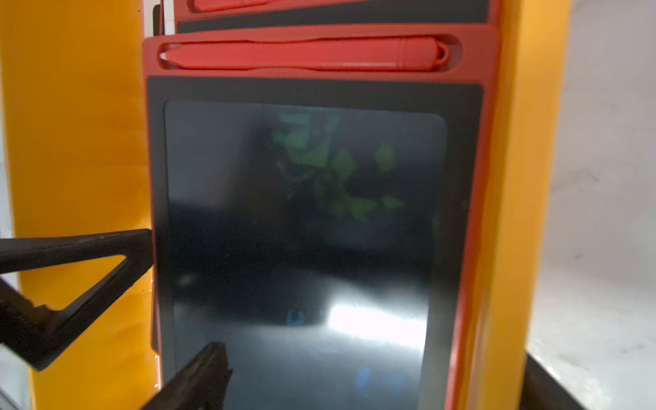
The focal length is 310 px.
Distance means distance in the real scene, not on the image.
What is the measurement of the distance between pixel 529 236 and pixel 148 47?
0.153 metres

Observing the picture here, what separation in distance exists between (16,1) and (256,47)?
0.435ft

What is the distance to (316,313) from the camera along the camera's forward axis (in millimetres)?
117

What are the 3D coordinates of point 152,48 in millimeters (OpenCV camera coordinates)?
(-72, -61, 133)

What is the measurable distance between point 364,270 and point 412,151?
0.041m

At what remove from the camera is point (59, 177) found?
0.178 m

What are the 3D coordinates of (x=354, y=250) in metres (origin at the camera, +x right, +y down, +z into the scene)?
(0.009, 0.014, 0.106)

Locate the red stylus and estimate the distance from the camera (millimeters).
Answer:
(306, 54), 104 millimeters

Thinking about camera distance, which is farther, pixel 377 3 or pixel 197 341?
pixel 197 341

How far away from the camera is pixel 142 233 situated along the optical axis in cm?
15.8

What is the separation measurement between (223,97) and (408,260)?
0.088m

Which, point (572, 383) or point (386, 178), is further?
point (572, 383)

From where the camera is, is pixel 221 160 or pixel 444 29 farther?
pixel 221 160

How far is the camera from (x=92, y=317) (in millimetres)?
161

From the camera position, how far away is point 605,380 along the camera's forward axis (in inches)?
4.39

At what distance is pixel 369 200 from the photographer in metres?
0.101

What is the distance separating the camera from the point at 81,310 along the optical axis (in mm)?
159

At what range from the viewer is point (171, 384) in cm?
8.2
